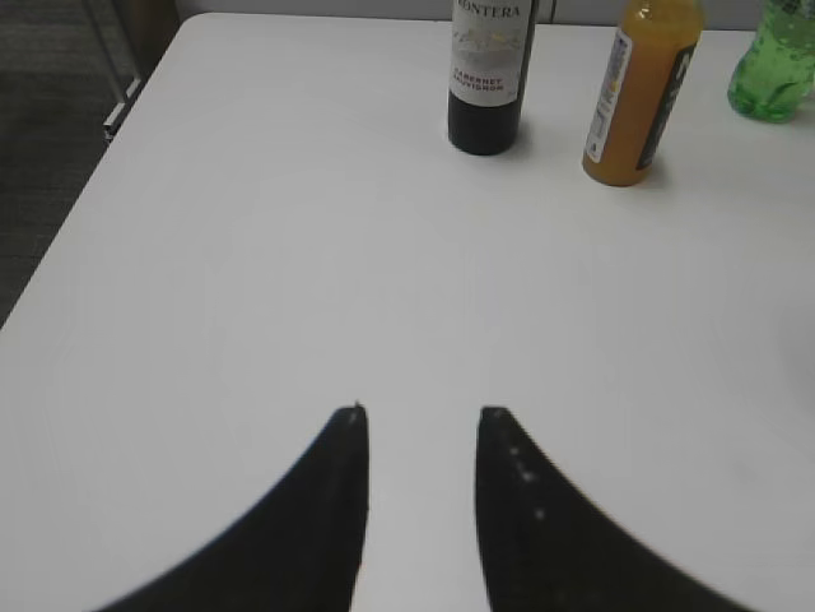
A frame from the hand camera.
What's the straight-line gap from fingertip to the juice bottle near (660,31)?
The gap is 36 centimetres.
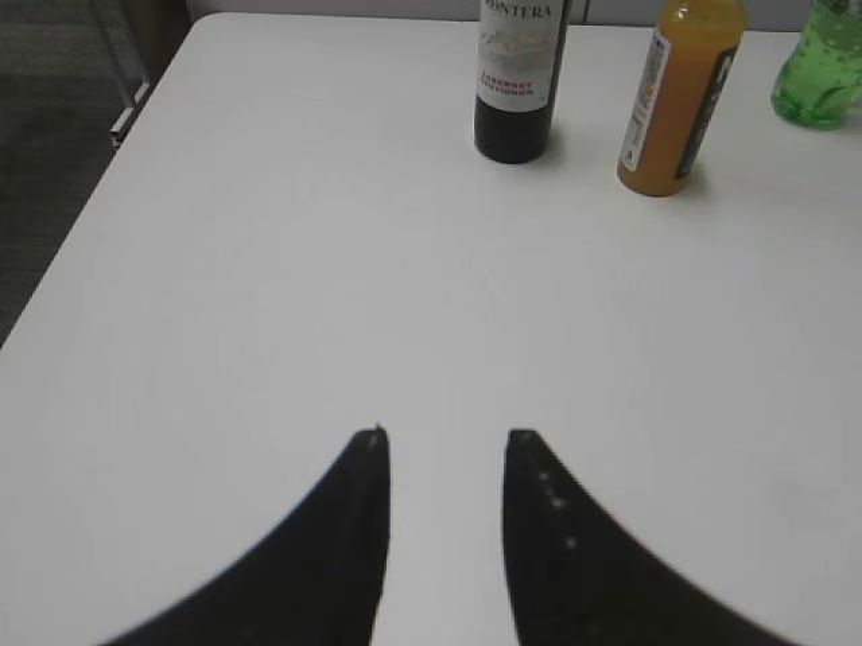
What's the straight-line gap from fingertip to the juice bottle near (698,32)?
The gap is 36 centimetres.
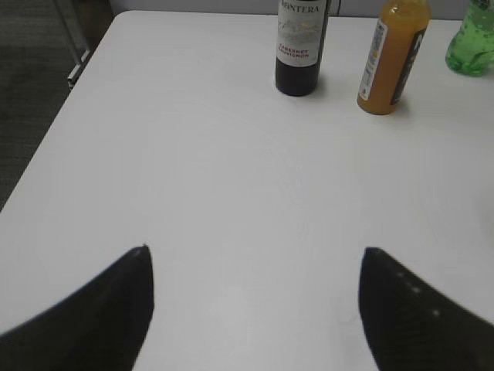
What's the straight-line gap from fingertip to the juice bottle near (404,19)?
The gap is 36 centimetres.
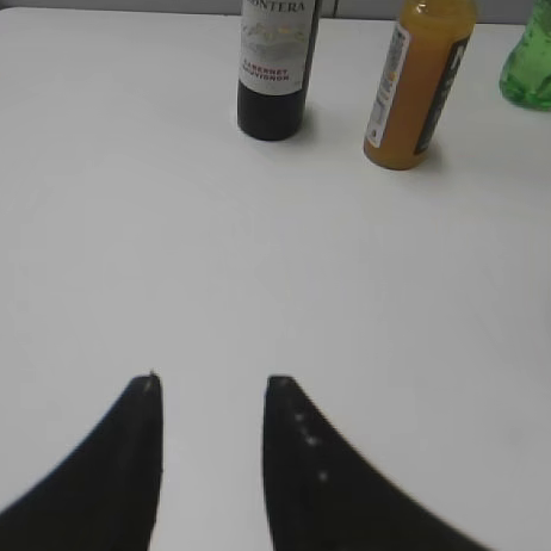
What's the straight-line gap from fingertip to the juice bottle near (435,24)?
The gap is 36 centimetres.
